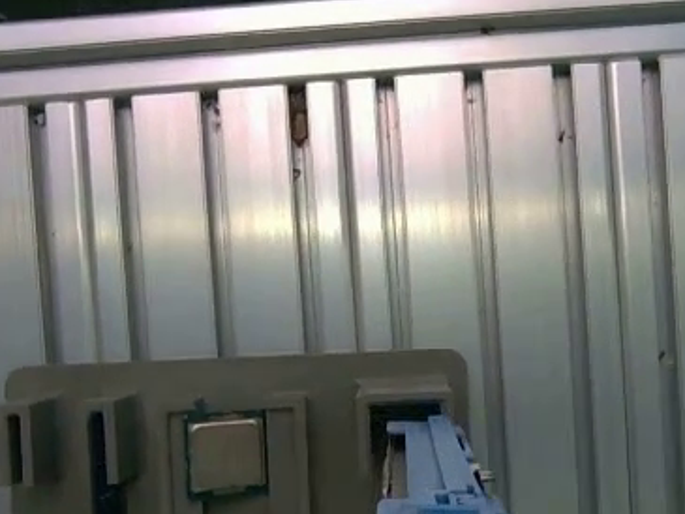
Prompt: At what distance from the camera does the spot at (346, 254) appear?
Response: 33.9 cm

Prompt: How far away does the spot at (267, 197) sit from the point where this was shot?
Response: 34.4 cm

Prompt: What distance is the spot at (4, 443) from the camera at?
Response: 31.5 cm

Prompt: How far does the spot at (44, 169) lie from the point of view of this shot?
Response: 35.9 cm

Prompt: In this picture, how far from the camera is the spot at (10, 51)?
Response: 35.6 cm

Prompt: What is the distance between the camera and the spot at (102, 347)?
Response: 34.6 cm

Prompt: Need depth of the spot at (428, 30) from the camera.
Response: 34.6 cm

